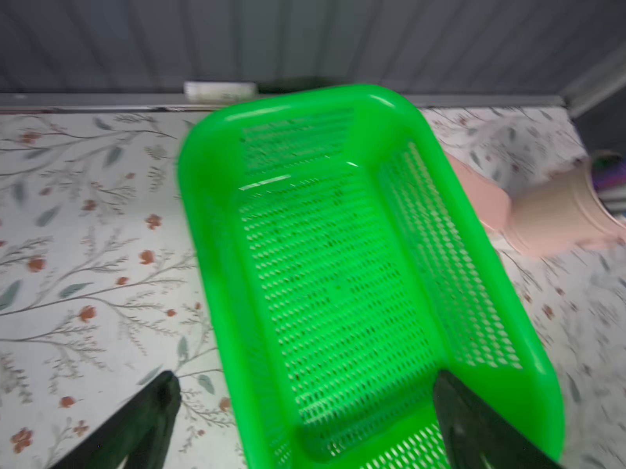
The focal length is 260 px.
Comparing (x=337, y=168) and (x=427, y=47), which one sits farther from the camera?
(x=427, y=47)

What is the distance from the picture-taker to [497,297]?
259 mm

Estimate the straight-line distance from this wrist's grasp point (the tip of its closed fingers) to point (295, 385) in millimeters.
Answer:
211

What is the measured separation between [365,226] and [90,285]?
1.044 ft

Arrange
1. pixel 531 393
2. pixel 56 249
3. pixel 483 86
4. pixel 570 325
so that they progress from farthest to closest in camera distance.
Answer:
pixel 483 86 → pixel 570 325 → pixel 56 249 → pixel 531 393

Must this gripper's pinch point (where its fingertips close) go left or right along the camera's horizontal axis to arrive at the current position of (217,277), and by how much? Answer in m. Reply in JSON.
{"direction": "left", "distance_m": 0.073}

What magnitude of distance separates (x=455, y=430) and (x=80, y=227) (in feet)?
1.20

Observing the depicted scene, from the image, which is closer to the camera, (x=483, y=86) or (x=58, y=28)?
(x=58, y=28)

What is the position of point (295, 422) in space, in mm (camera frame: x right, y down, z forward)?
(-18, 182, 272)

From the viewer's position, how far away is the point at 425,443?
0.905ft

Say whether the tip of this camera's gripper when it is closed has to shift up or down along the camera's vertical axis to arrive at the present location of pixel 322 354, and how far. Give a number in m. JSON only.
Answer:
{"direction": "down", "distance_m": 0.075}

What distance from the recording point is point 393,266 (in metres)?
0.34

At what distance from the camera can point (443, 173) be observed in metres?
0.27

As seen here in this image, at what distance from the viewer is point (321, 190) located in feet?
1.15

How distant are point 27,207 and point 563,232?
0.62m

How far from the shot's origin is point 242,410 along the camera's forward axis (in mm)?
184

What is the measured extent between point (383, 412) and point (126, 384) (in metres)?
0.27

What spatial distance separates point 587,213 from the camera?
0.30m

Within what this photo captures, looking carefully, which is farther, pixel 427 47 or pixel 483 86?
pixel 483 86

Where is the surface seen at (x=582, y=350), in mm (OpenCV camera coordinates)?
(365, 147, 372)

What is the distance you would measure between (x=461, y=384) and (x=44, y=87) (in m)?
0.48

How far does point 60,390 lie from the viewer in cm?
23.7

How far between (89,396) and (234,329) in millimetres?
174

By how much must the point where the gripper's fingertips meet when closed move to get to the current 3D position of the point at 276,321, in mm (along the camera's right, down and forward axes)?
(-38, 41, 198)

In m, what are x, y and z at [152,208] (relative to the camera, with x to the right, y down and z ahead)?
(-0.189, -0.029, 0.301)

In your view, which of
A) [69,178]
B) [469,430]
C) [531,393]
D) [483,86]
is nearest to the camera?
[469,430]

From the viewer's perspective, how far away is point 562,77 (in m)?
0.51
